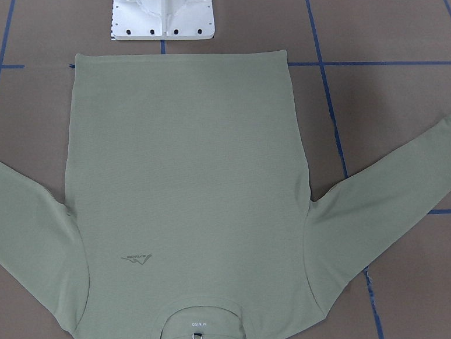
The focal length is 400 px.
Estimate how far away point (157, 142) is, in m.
0.90
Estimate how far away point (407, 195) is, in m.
0.88
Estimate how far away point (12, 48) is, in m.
1.00
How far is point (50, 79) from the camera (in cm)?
96.7
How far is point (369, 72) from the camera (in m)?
1.02
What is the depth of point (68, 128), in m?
0.91
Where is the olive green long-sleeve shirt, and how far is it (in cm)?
(187, 189), 86.0 cm
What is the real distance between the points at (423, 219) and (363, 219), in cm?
12.7
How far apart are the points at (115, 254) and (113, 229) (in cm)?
5.0
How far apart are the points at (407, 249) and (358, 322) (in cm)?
19.2
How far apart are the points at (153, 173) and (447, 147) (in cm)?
68.1
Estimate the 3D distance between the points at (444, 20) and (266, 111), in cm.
61.1
